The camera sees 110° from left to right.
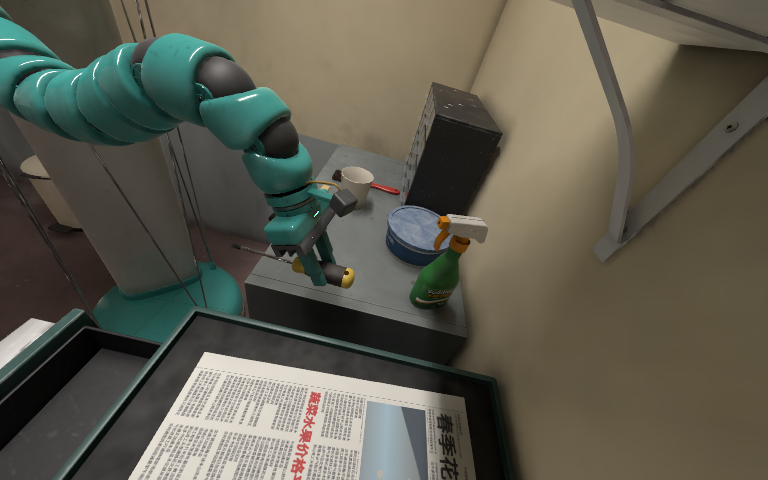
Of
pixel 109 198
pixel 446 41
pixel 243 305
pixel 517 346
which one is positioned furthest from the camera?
pixel 243 305

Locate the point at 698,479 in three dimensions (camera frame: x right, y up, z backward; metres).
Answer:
(0.207, -0.157, -0.177)

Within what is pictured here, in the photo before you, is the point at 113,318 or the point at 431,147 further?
the point at 113,318

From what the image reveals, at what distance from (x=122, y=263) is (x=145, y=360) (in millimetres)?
839

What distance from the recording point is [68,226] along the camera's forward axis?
1.484 m

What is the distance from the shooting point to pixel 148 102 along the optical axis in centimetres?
30.2

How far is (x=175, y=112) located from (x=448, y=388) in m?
0.489

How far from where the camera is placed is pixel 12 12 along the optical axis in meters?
0.553

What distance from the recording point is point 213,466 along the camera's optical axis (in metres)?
0.275

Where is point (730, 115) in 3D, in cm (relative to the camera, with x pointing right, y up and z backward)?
(27.0, 9.7, -20.9)

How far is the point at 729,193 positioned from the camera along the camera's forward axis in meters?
0.200

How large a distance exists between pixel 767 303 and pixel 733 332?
2.6cm

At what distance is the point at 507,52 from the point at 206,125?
83.8 cm

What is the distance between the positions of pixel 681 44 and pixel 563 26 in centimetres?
31.4

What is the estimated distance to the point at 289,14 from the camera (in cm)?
100.9

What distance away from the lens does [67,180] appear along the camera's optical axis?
0.767 meters

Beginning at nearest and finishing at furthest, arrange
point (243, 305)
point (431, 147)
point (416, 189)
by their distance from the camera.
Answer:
point (431, 147)
point (416, 189)
point (243, 305)

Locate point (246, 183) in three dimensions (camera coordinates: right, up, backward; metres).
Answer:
(-0.769, 0.316, -1.506)

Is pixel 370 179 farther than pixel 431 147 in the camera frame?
Yes

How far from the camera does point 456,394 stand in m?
0.388

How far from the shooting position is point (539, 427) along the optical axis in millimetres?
314

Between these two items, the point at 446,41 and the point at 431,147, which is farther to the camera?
the point at 446,41

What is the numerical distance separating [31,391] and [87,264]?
1.528 meters
